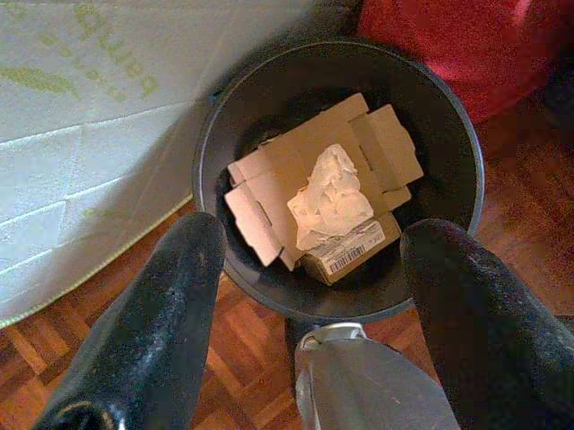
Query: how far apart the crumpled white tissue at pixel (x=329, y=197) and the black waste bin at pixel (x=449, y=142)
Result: Close to 6.4 in.
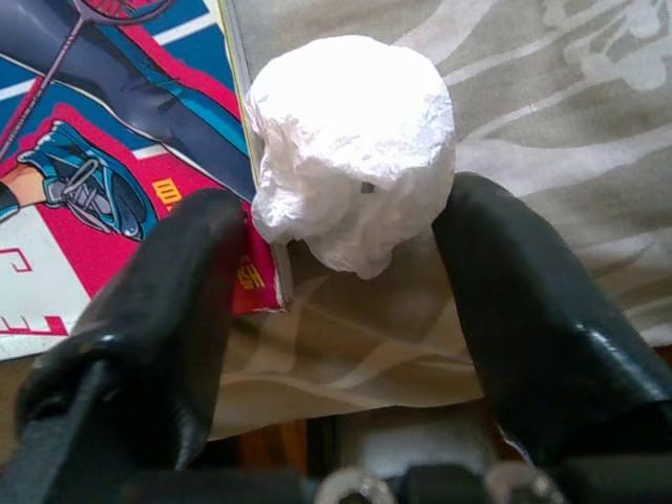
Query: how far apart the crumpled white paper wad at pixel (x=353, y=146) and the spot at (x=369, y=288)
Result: Close to 2.0 in.
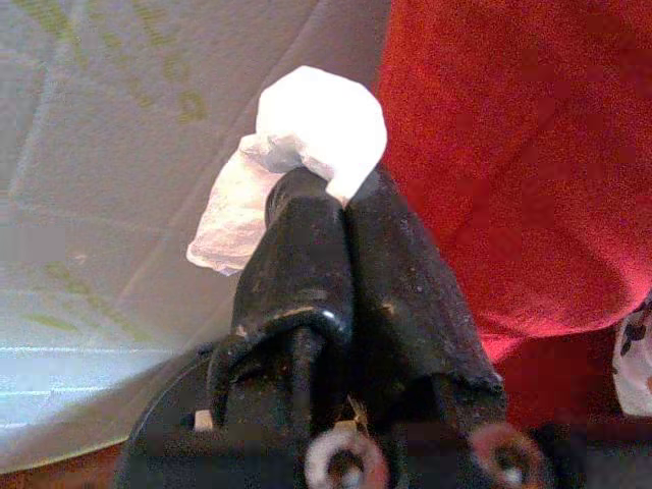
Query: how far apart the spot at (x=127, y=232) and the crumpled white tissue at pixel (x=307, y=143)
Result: Close to 10.9 in.
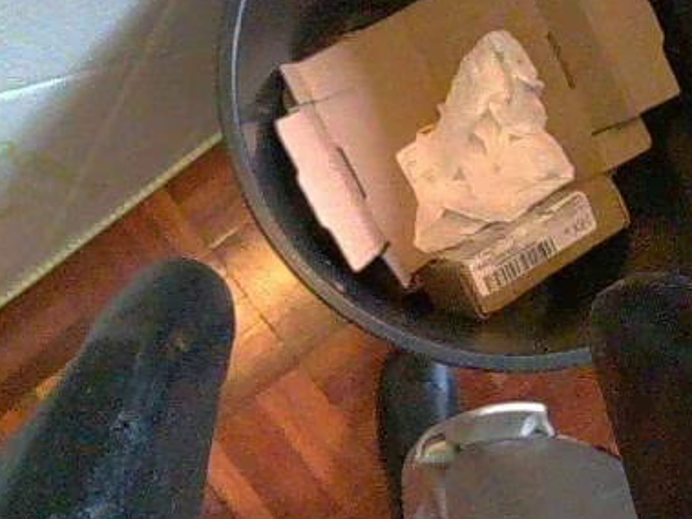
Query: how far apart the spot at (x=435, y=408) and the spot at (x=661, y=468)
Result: Close to 20.8 in.
